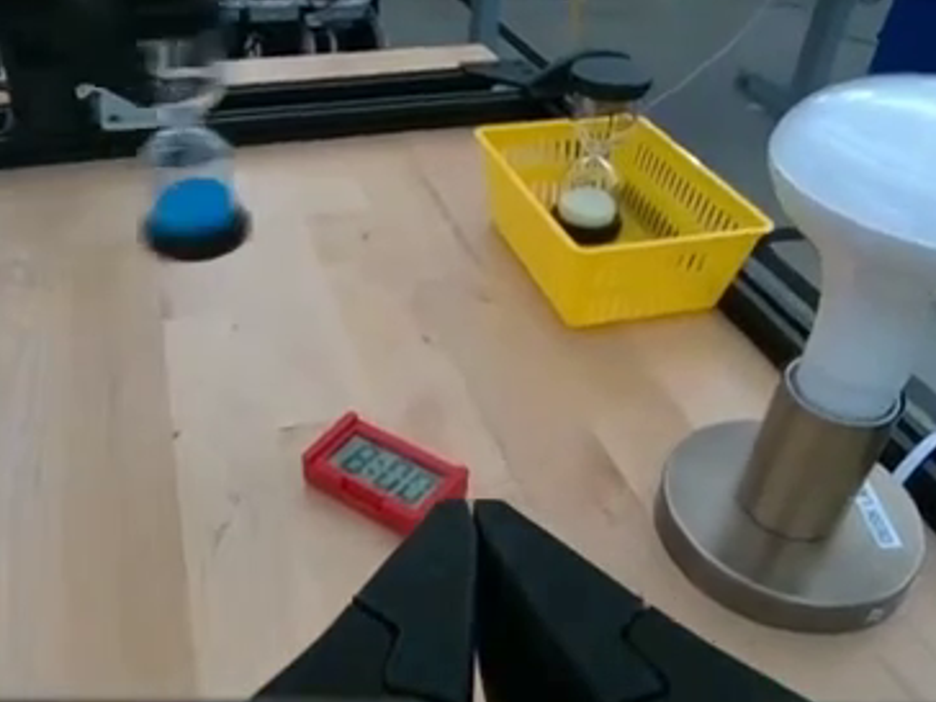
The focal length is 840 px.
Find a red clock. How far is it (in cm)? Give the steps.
Pixel: (374, 471)
Endpoints: (365, 513), (400, 441)
Span in the image = √((400 − 365)² + (513 − 441)²) = 80 px
Actual span ≈ 3.5 cm
Depth = focal length × actual span ÷ span in the image = 840 × 3.5 ÷ 80 = 36.8 cm
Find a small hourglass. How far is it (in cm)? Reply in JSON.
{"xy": [608, 86], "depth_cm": 45.4}
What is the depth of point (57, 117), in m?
0.57
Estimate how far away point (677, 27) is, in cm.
330.1
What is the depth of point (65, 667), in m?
0.29
